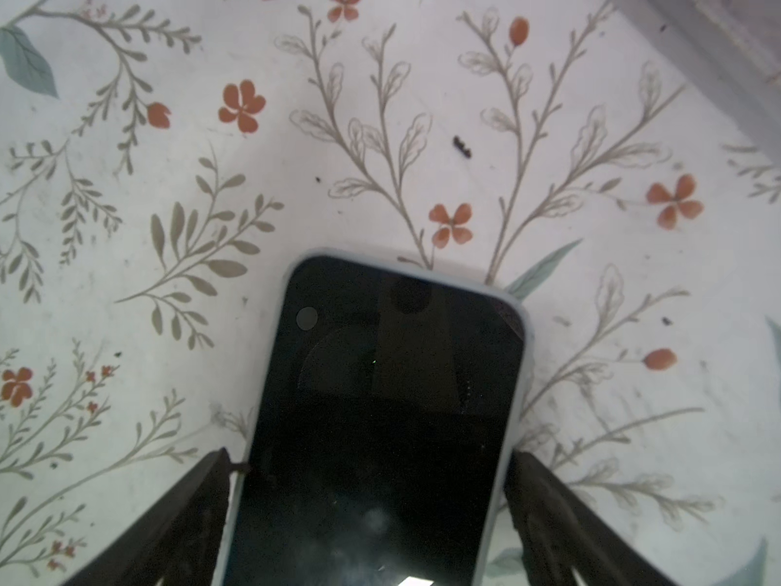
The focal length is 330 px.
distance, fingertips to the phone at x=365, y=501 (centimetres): 1.2
